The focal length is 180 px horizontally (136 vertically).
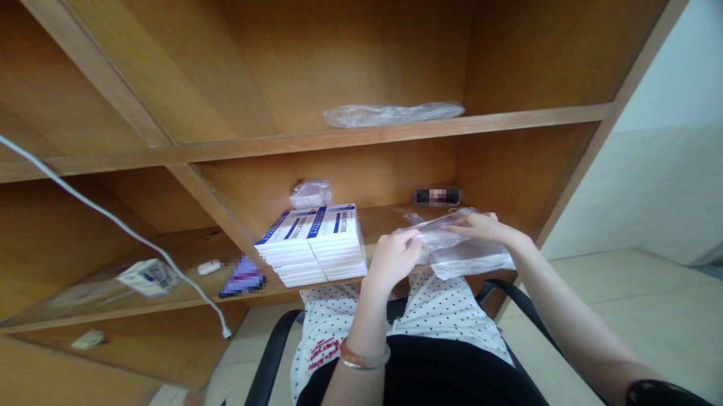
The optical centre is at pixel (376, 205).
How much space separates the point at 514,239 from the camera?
0.283 m

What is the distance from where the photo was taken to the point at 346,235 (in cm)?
29.8

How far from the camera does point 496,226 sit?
1.011 feet

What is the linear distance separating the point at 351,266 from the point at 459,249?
0.774 feet

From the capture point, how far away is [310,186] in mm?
488

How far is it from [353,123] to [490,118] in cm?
19.6

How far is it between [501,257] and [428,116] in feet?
1.238

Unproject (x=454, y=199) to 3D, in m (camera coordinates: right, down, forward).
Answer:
(0.268, -0.029, 0.635)

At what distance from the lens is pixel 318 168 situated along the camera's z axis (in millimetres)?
569

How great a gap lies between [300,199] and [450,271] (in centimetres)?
40.7

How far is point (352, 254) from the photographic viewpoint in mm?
321

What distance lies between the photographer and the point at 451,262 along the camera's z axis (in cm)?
37.3

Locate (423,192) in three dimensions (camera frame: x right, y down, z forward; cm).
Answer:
(16.9, -6.4, 66.6)

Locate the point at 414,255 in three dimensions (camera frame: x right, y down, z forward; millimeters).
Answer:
(53, 93, 257)

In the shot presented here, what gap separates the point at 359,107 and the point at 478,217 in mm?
318

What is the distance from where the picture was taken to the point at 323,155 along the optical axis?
0.536 metres

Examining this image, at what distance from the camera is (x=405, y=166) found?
0.607 meters

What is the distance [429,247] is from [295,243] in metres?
0.215
